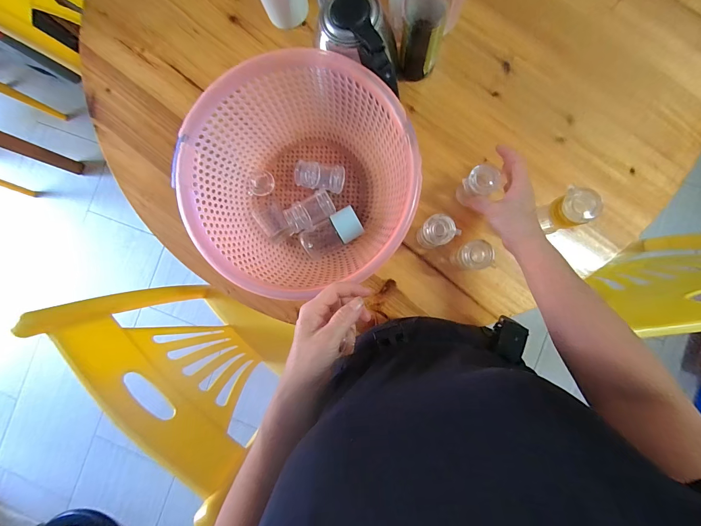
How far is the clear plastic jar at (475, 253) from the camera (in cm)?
49.5
